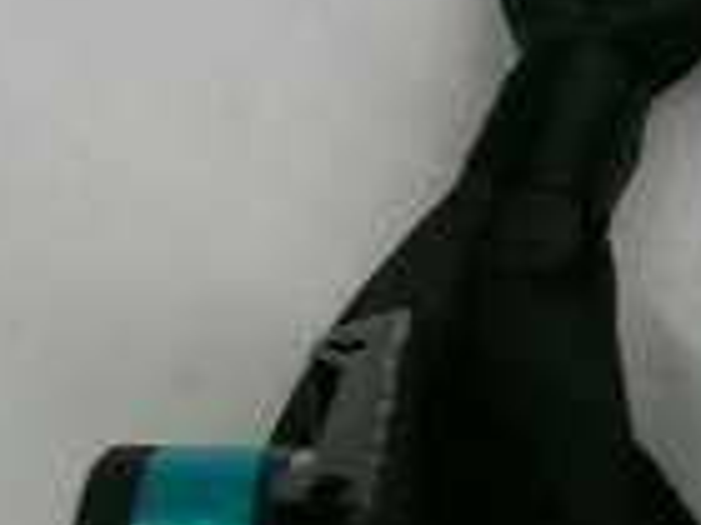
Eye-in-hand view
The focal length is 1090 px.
Assess if the surface at [558, 127] is at a larger distance from the camera than the surface at [212, 417].
(A) Yes
(B) No
Answer: B
Could you estimate how far the surface at [57, 477] is from the camera?
(A) 0.13 m
(B) 0.06 m
Answer: A
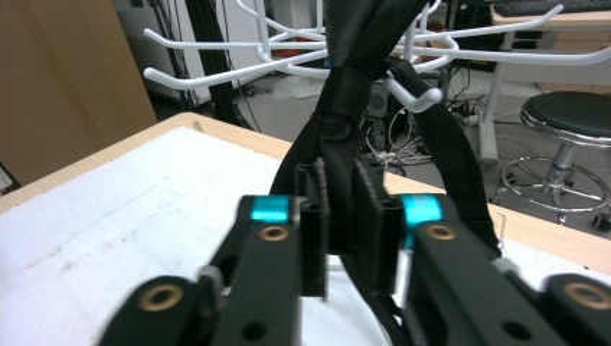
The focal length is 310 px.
Assess if the surface at [196, 20] is at a larger distance from the camera than the black strap at [346, 130].
(A) Yes
(B) No
Answer: A
Could you estimate how far the surface at [513, 94] is from the camera?
(A) 3.97 m
(B) 1.85 m
(C) 0.86 m
Answer: B
